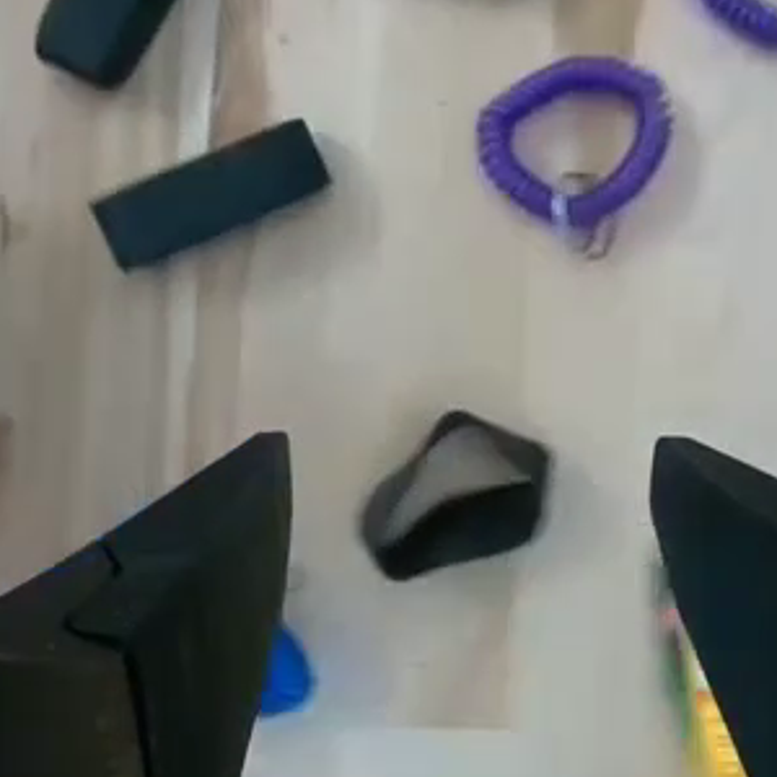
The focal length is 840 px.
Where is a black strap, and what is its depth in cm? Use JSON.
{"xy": [480, 524], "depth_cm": 20.8}
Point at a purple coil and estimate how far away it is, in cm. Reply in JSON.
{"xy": [584, 73], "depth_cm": 23.1}
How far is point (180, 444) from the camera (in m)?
0.217
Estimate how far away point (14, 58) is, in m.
0.222
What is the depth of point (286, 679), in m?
0.201
